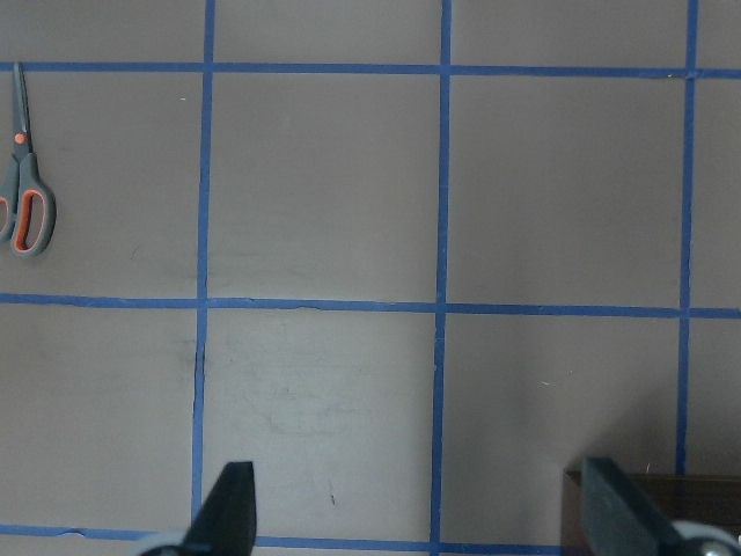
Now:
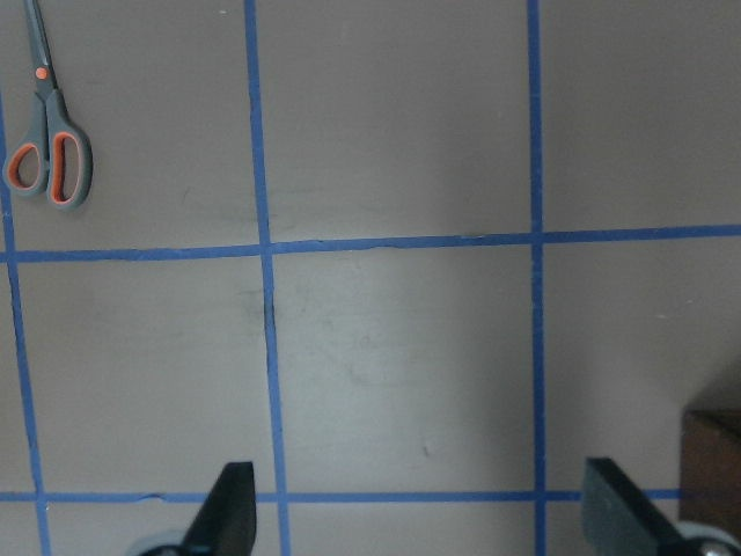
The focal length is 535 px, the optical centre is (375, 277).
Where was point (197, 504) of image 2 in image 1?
[114, 539]
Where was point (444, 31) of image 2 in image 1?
[368, 130]
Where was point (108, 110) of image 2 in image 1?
[75, 174]
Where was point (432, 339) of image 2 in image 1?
[345, 394]
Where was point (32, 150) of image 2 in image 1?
[3, 203]
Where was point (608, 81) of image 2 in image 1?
[503, 180]
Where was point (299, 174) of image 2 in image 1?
[237, 240]
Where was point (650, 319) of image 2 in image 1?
[536, 385]
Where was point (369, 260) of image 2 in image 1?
[293, 318]
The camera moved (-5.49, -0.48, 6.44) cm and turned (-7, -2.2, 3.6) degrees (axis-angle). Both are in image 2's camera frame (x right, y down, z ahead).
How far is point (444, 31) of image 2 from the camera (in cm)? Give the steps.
In image 1: (368, 130)
Lens distortion: small
Without the rotation = (368, 130) rotated by (7, 2.2, -3.6) degrees = (377, 57)
Shift in x = 377 - 444 = -67 px
Pixels from centre = 377 - 375 = 2 px
Depth = (focal length · move right - pixels from centre · move ahead) / shift = (535 · (-5.49) - 2 · 6.44) / (-67) = (-2937.15 - 12.88) / (-67) = -2950.03 / (-67) = 44.0 cm
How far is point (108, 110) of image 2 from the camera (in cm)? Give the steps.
In image 1: (75, 174)
Lens distortion: small
Without the rotation = (75, 174) rotated by (7, 2.2, -3.6) degrees = (85, 126)
Shift in x = 85 - 108 = -23 px
Pixels from centre = 85 - 375 = -290 px
Depth = (focal length · move right - pixels from centre · move ahead) / shift = (535 · (-5.49) - (-290) · 6.44) / (-23) = (-2937.15 - (-1867.6)) / (-23) = -1069.55 / (-23) = 46.5 cm
